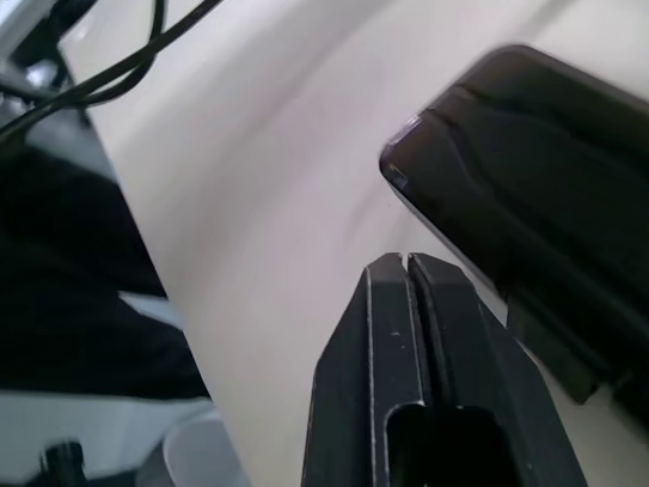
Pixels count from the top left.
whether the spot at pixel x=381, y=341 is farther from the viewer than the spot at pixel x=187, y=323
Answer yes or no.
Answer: No
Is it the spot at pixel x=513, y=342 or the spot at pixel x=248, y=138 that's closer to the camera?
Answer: spot at pixel x=513, y=342
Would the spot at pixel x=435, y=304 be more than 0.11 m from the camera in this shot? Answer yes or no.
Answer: No
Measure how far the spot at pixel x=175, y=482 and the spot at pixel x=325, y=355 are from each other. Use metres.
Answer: 0.396
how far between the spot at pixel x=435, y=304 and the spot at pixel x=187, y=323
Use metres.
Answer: 0.201
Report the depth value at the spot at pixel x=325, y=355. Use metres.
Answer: 0.068
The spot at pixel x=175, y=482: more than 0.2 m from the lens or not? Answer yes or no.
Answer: Yes
